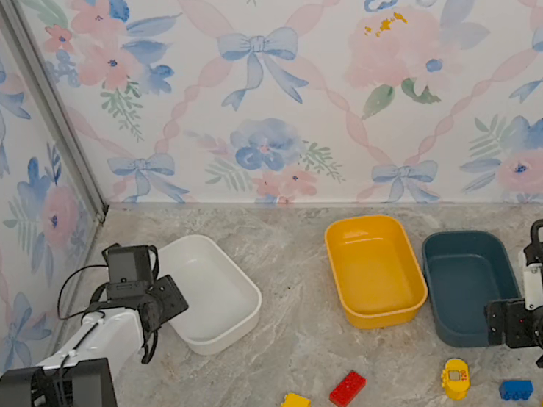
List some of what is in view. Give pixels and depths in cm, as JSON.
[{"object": "yellow rounded 120 lego", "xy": [456, 371], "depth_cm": 94.6}, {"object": "yellow plastic container", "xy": [378, 278], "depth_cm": 109.2}]
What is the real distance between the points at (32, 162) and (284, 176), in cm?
48.8
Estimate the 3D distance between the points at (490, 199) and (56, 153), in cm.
93.4
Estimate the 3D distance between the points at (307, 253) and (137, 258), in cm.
44.4
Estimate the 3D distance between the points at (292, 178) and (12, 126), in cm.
53.9
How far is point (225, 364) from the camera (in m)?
0.99
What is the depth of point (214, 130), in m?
1.12
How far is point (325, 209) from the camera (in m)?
1.23
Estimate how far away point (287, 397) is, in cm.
91.7
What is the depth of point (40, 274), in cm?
104.6
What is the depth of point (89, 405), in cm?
48.6
